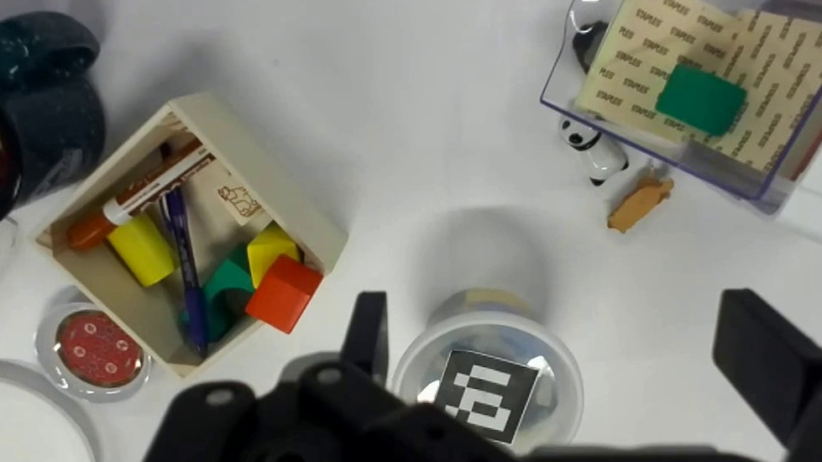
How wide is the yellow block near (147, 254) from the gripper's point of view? approximately 3.0 cm
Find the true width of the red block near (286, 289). approximately 2.9 cm
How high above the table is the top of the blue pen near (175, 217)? approximately 5.0 cm
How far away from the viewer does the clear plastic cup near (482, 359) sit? approximately 37.6 cm
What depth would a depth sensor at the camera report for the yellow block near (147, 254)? approximately 41.3 cm
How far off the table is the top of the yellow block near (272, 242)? approximately 6.6 cm
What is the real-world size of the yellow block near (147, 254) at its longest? approximately 4.3 cm
